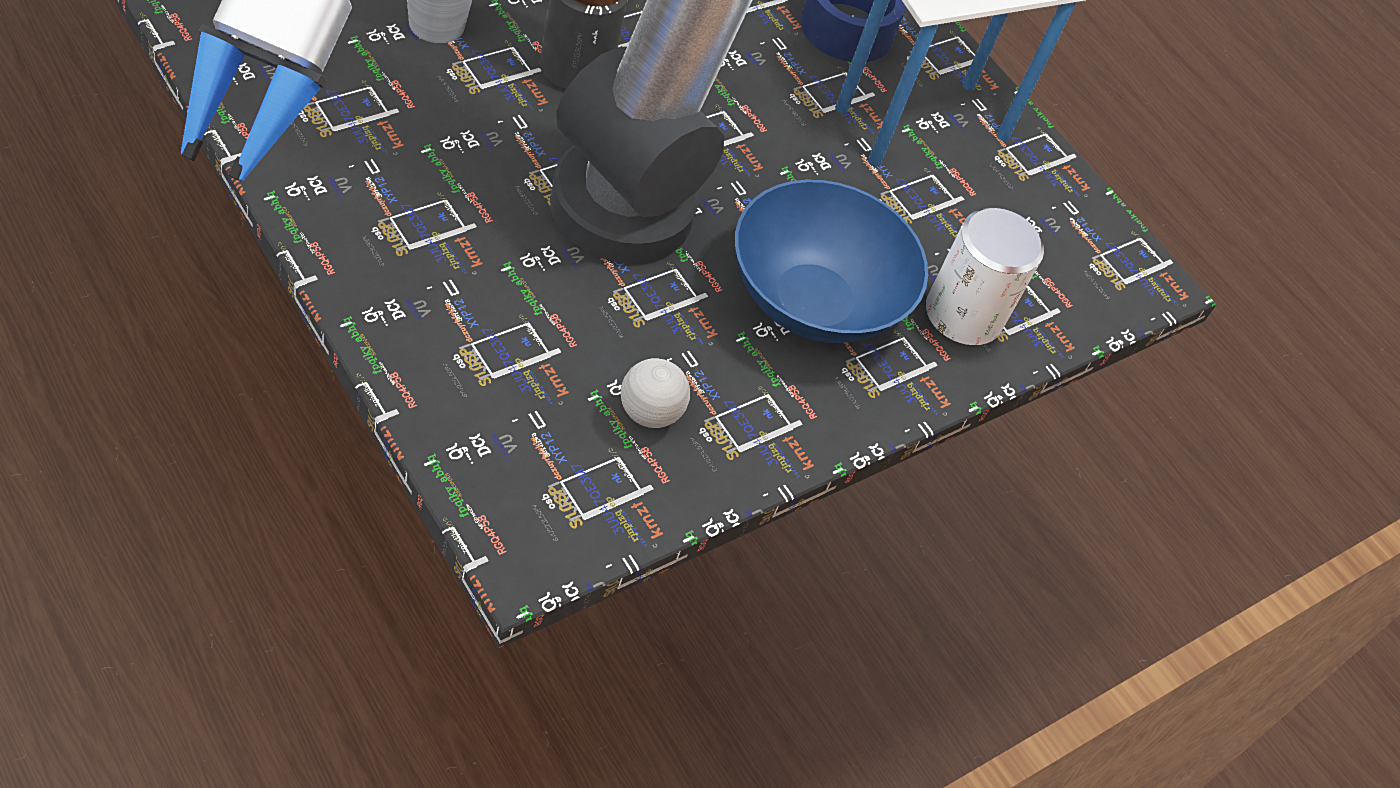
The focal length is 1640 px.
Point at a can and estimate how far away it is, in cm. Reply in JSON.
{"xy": [984, 276], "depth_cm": 140.0}
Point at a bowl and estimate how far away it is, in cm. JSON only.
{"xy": [829, 260], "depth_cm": 149.6}
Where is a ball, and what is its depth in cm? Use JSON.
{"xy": [655, 393], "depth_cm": 131.3}
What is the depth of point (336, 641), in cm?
186.8
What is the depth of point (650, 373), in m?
1.32
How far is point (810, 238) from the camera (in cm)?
149.5
